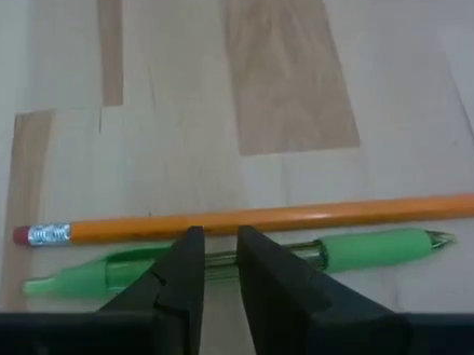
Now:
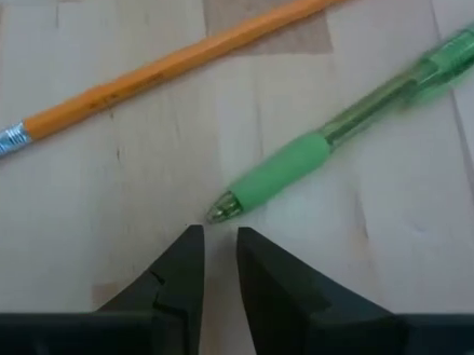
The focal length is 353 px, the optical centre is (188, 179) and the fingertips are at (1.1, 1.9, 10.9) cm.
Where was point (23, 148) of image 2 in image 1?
[66, 245]
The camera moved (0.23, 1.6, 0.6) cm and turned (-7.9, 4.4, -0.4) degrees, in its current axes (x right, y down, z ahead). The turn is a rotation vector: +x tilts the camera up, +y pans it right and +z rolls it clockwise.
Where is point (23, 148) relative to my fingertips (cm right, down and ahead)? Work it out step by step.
In image 1: (66, 245)
Lens distortion: small
Corrected for the turn = (66, 245) rotated by (7.9, -4.4, 0.4) degrees = (37, 196)
Disparity in y = 196 - 148 = 48 px
Pixels from centre = 196 - 179 = 17 px
Depth = (focal length * move down - pixels from centre * move ahead) / disparity = (353 * 1.6 - 17 * 0.6) / 48 = (564.8 - 10.2) / 48 = 554.6 / 48 = 11.6 cm
Right of the camera = (x - centre x) * depth / focal length = (23 - 188) * 11.6 / 353 = -5.4 cm
Down from the camera = (y - centre y) * depth / focal length = (148 - 179) * 11.6 / 353 = -1.0 cm
Offset = (right, down, depth) - fingertips = (-5.4, -1.0, 11.6) - (1.1, 1.9, 10.9) = (-6.5, -2.9, 0.7) cm
Would closing now pinch that exact spot? no
